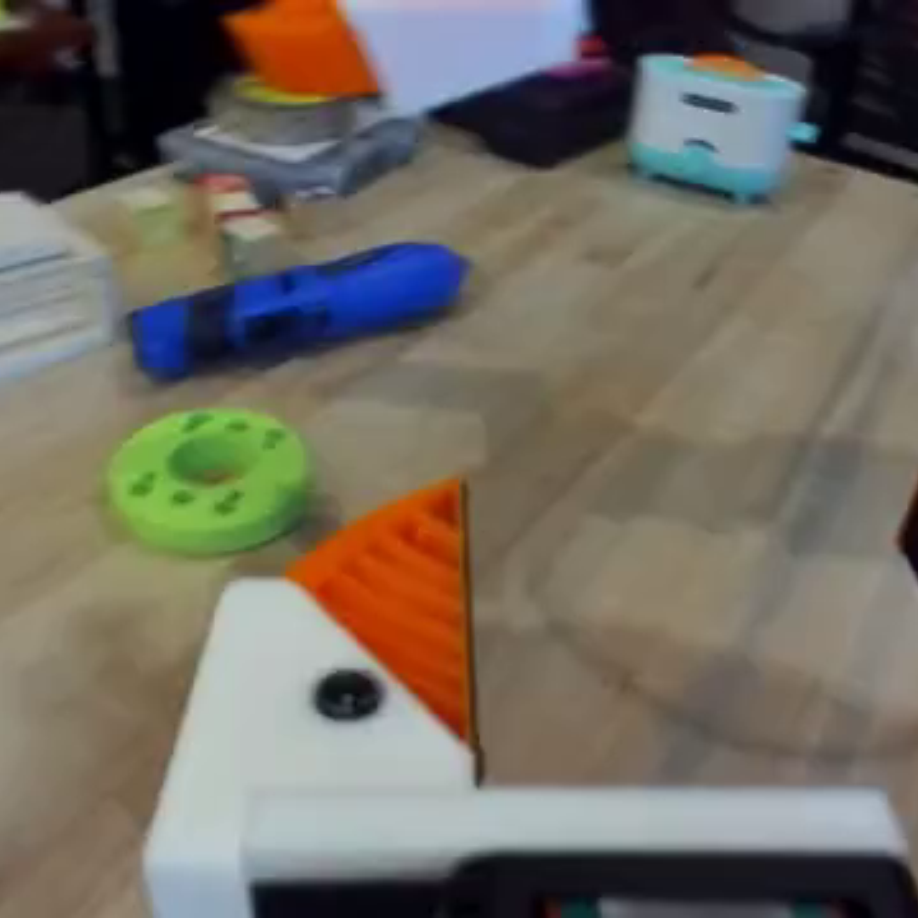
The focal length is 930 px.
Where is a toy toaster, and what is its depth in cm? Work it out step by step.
Pixel: (717, 126)
Opposite edges: (632, 99), (792, 145)
Apparent size = sqrt((792 - 632)^2 + (145 - 99)^2) = 166 px
Physical size: about 13.6 cm
Distance = focal length * physical size / apparent size = 930 * 13.6 / 166 = 76.2 cm
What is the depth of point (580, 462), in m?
0.476
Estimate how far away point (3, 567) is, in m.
0.383
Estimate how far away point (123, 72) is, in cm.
249.2
